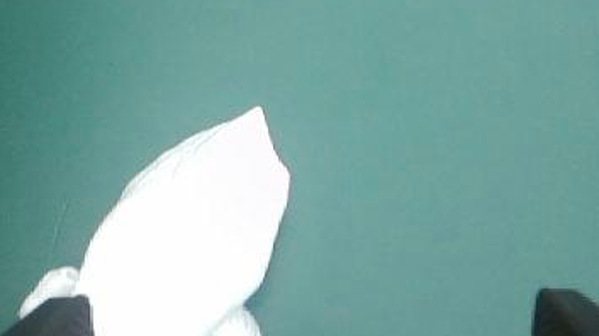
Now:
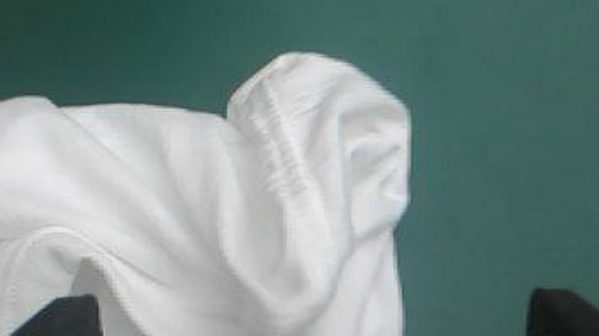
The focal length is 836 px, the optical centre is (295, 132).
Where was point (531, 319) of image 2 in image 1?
on the gripper
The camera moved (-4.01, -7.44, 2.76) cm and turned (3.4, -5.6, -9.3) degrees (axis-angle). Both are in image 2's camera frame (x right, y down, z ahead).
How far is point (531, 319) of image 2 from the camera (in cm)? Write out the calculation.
Same point in image 1: it moves with the camera, so can't triangulate
Depth by eye ≈ 11.6 cm
